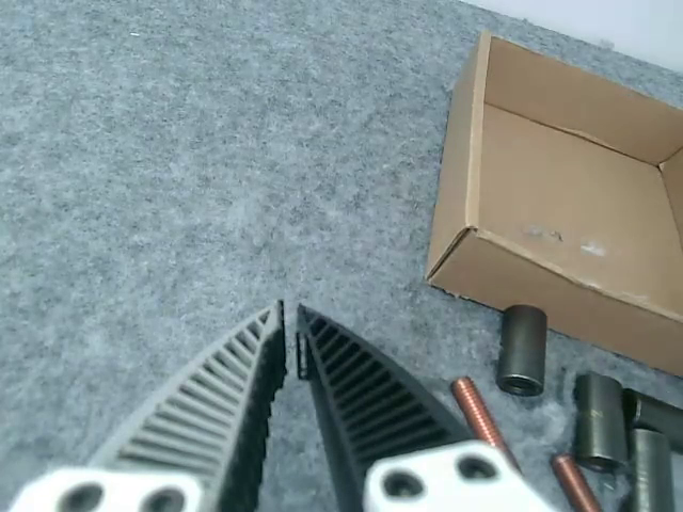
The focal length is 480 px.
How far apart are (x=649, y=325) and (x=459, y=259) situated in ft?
0.291

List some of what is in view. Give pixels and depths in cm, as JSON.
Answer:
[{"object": "bolt", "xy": [480, 410], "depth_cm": 19.1}]

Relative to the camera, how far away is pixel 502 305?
22.8cm

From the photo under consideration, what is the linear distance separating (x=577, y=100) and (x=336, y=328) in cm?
29.2

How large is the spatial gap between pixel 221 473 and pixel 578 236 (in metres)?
0.274

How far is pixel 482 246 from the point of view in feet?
0.667

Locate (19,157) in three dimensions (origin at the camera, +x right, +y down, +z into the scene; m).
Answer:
(-0.142, -0.043, 0.213)

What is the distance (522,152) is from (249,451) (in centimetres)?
29.7

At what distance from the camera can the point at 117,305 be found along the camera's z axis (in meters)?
0.181

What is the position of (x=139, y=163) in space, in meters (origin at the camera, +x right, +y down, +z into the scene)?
(-0.094, -0.042, 0.225)

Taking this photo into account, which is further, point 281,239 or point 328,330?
point 281,239

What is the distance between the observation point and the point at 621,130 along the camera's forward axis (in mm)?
343

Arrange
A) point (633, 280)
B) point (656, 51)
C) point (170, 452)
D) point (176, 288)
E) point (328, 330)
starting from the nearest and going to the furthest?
point (170, 452), point (328, 330), point (176, 288), point (633, 280), point (656, 51)

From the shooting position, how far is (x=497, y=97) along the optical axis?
13.59 inches

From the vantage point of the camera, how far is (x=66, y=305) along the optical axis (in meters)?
0.177

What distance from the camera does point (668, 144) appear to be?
34.1 cm

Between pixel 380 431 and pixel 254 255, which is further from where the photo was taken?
pixel 254 255

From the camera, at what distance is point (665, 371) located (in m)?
0.233
